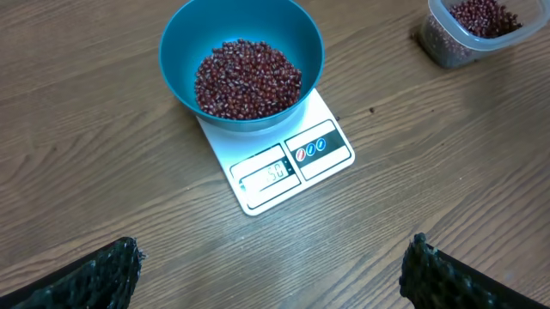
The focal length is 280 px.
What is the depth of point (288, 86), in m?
0.33
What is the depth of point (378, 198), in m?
0.34
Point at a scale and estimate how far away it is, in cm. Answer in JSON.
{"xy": [278, 159], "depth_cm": 33.2}
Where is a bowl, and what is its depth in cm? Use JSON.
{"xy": [209, 22], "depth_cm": 32.6}
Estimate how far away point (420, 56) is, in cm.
42.2
